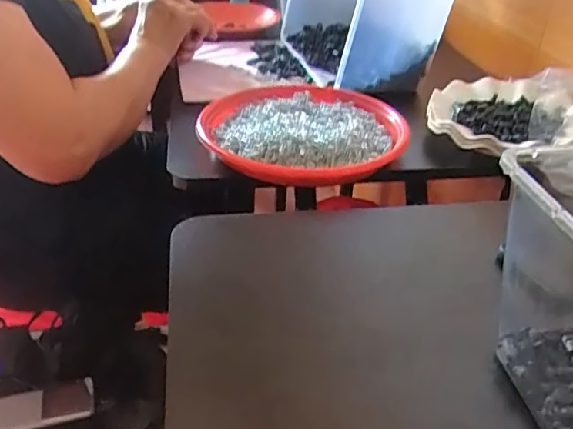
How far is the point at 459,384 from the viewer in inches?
15.53

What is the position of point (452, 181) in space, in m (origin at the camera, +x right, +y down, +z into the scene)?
(0.192, -0.039, 0.653)

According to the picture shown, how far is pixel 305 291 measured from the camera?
17.86 inches

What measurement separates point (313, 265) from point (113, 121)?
0.334 meters

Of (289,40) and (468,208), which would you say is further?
(289,40)

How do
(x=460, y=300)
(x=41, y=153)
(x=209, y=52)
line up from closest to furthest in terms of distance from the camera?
(x=460, y=300), (x=41, y=153), (x=209, y=52)

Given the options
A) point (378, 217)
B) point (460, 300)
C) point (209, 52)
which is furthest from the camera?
point (209, 52)

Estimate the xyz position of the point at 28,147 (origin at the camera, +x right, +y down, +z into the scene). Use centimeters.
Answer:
(-28.0, -7.3, 61.2)

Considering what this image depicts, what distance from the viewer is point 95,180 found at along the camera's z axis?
2.028 ft

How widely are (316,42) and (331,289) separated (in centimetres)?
61.8

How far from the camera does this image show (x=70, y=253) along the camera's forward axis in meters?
0.678

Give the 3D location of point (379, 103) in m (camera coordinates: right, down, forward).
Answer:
(0.119, -0.142, 0.722)

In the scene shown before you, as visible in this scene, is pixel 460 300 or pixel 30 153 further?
pixel 30 153

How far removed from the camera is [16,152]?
2.020ft

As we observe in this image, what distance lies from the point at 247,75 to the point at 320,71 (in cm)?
11.4

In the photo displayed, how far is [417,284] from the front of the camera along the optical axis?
45.9 centimetres

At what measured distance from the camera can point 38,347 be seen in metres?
0.674

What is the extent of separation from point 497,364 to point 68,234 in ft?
1.599

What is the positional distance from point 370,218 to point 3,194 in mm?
425

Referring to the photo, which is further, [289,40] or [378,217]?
[289,40]

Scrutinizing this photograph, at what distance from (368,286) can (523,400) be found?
0.139 metres

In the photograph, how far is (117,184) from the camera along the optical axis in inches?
24.22

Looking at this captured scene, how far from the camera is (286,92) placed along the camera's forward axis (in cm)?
76.8
